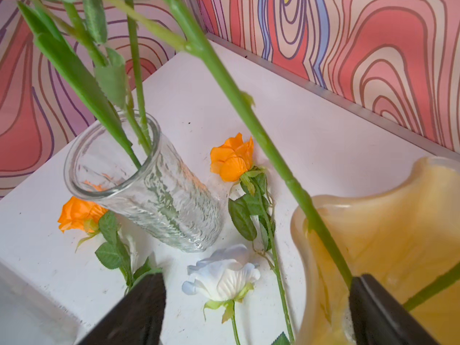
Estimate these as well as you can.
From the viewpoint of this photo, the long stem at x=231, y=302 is 28.9 cm away.
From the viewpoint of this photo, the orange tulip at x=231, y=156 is 35.5 cm away.
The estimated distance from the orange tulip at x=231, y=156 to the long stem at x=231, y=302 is 17.2 cm.
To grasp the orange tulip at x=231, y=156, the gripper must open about 6.2 cm.
